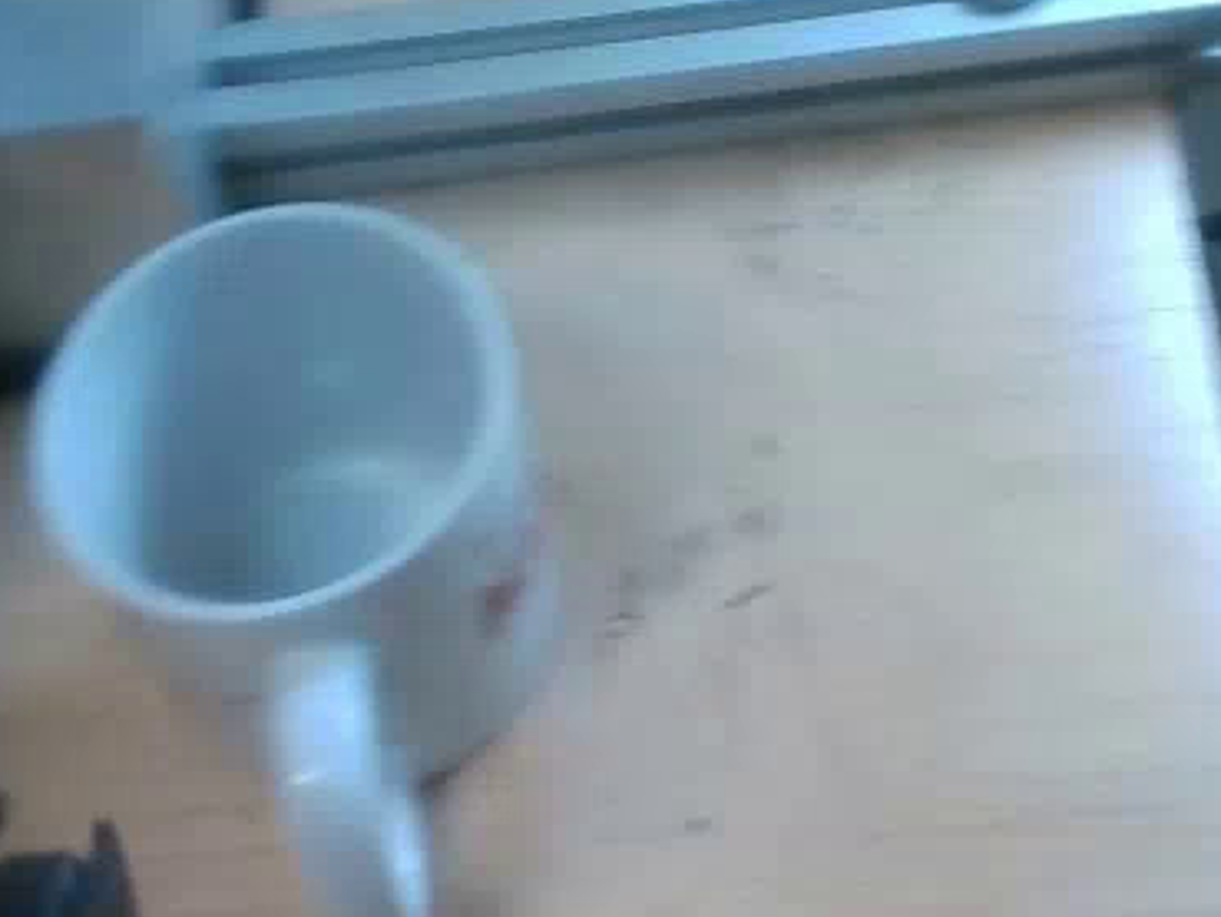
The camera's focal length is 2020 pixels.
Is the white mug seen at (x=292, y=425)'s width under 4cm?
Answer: no
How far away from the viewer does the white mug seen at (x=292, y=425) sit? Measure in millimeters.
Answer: 415
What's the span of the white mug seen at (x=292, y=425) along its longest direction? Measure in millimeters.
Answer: 119
